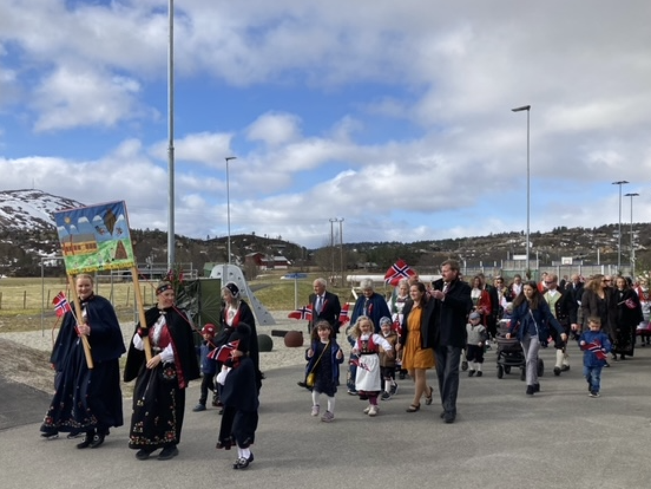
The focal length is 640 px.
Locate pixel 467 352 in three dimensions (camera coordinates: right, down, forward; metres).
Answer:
(2.75, 2.09, 12.42)

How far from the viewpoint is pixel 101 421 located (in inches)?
280

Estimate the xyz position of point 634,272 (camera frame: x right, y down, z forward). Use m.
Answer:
(13.07, 1.19, 27.09)

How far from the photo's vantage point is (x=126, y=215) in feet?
23.6

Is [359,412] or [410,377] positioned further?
[410,377]

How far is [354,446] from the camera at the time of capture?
7056 millimetres

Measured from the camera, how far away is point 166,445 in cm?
660

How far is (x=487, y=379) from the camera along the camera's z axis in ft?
38.7

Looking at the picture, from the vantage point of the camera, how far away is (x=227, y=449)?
6701 millimetres

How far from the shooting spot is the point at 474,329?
12.2 meters

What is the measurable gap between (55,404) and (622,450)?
20.5 ft

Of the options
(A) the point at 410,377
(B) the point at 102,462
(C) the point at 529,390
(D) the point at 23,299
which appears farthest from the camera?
(D) the point at 23,299

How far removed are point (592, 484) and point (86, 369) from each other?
539 cm

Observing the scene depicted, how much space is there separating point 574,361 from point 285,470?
33.4 feet

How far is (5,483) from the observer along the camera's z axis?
19.1ft

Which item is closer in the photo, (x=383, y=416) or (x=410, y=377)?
(x=383, y=416)

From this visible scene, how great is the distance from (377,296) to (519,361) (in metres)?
3.22

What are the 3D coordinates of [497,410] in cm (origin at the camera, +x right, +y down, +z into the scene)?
(240, 231, 894)

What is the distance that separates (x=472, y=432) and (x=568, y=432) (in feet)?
3.70

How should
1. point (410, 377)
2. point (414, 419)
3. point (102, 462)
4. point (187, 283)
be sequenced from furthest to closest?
point (187, 283), point (410, 377), point (414, 419), point (102, 462)

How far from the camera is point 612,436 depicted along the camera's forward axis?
7.36 meters

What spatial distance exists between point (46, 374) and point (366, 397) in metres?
6.65

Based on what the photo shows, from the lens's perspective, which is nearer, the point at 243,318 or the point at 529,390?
the point at 243,318
